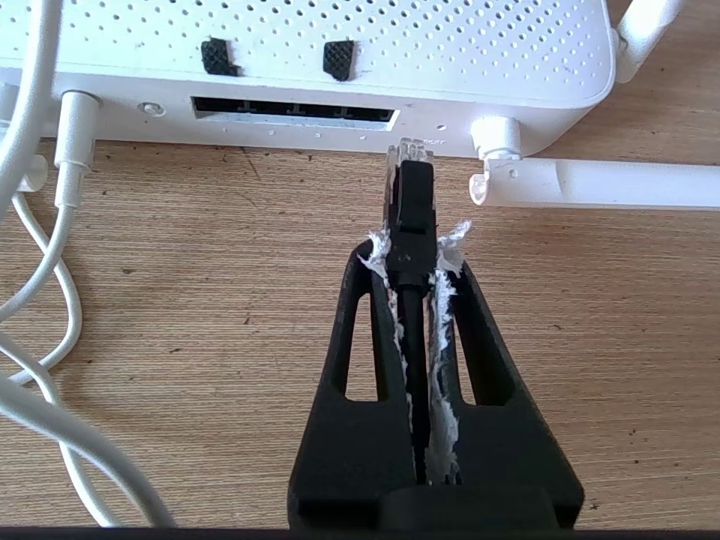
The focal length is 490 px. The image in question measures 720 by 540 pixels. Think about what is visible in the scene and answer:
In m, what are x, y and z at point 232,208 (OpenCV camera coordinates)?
(-0.038, -0.018, 0.143)

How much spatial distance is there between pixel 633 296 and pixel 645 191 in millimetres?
38

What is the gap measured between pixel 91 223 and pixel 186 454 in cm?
6.8

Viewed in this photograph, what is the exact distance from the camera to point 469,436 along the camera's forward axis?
7.6 cm

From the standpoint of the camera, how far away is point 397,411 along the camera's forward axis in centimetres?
7.9

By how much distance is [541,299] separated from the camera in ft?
0.511

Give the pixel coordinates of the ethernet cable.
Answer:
(410, 217)

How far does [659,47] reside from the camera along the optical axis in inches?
7.58

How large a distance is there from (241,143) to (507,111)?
0.256ft

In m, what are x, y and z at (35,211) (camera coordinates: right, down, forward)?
(-0.090, -0.016, 0.133)

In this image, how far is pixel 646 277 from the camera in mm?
165

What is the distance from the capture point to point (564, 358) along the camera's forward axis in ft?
0.500

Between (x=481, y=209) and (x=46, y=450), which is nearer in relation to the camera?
(x=46, y=450)

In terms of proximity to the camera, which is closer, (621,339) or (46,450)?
(46,450)

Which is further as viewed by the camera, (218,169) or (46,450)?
(218,169)

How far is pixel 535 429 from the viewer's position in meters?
0.077

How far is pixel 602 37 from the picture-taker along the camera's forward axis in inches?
5.69

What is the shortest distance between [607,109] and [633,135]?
13mm
